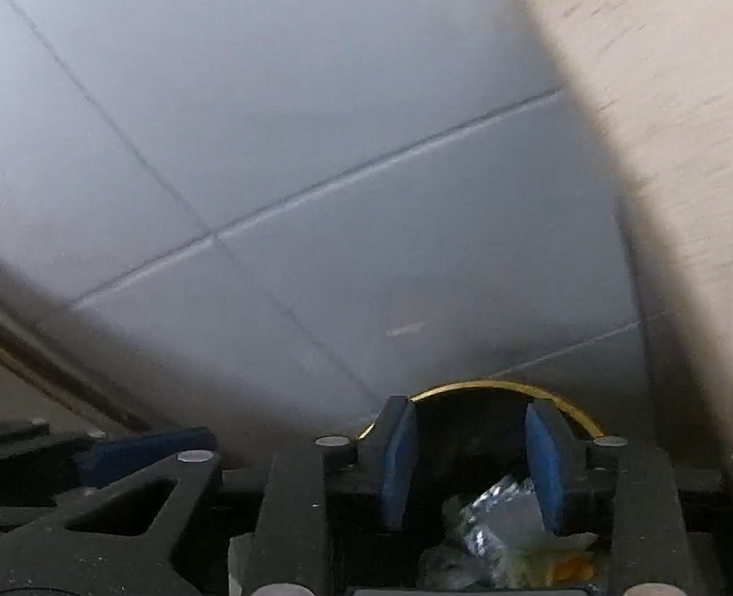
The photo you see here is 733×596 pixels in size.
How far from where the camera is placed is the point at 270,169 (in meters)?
0.332

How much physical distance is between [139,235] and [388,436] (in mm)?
289

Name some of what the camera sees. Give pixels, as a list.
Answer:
- bin (560, 400)

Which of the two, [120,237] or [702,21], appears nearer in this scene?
[702,21]

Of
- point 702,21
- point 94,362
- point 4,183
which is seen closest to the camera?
point 702,21

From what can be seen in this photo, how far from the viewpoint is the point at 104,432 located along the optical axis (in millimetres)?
460

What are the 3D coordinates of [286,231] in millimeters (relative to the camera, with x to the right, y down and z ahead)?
(-47, -38, 368)

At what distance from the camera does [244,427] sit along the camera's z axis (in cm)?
54.0

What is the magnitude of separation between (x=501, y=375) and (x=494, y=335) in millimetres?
61

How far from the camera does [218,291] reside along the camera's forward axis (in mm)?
404

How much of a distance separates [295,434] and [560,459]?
47.9cm

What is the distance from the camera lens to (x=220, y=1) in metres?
0.254

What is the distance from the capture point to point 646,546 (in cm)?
6.4

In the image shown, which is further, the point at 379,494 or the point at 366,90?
the point at 366,90

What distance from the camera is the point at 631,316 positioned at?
1.509ft

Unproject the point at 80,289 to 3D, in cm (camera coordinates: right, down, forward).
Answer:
(-19.0, -0.4, 39.0)

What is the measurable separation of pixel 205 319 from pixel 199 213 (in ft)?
0.317

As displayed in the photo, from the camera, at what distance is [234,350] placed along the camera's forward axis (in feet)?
1.489
